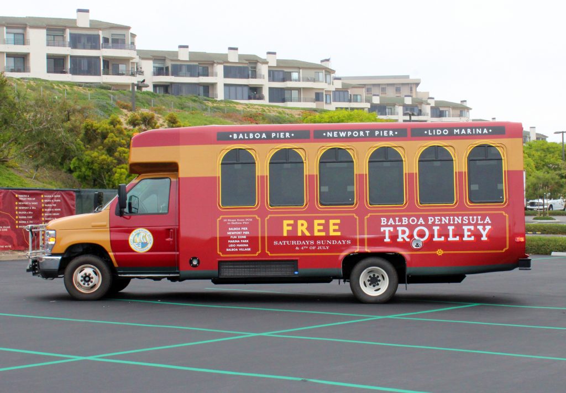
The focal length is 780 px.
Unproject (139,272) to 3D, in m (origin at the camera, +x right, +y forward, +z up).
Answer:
(-2.70, 14.59, -1.42)

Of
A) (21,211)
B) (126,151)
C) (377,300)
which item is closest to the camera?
(377,300)

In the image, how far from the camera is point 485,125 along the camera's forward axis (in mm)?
14133

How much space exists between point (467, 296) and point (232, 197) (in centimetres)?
517

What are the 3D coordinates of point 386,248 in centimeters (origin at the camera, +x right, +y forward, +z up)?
(186, 1401, -93)

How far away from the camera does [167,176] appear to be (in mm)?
14680

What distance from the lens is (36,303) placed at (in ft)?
47.4

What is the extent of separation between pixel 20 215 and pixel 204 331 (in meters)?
18.2

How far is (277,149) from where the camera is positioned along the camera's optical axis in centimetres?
1427

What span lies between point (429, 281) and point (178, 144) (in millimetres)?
5354

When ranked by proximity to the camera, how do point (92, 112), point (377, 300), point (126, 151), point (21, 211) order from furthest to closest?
point (92, 112) > point (126, 151) > point (21, 211) > point (377, 300)

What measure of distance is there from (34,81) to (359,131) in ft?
230

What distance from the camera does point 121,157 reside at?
140 feet

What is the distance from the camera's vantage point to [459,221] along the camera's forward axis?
14.0 m

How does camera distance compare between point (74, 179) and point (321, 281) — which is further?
point (74, 179)

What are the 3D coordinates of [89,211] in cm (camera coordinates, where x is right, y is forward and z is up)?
(-741, 2973, -58)

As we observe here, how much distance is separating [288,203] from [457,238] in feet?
10.2

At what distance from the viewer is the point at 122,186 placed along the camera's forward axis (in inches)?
567

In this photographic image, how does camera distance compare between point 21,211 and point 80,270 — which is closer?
point 80,270

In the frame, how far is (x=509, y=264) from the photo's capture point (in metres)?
13.9

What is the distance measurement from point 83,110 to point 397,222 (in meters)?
39.9

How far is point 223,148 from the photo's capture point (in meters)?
14.3
